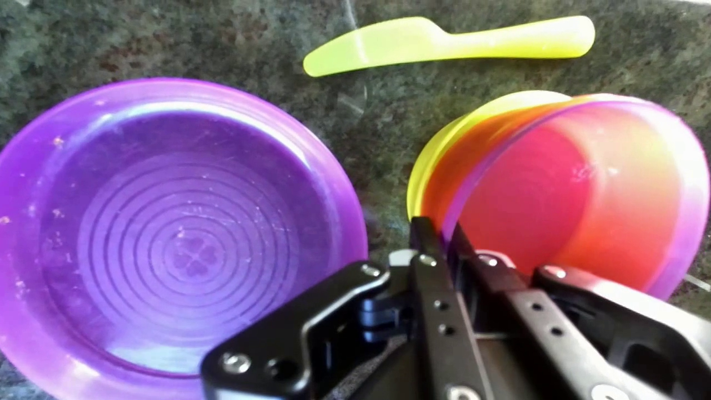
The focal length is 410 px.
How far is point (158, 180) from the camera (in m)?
0.209
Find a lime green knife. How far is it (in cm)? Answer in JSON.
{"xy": [401, 40], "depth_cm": 22.1}
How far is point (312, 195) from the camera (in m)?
0.229
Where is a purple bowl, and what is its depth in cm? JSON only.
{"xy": [181, 214], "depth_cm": 21.5}
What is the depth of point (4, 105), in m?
0.189
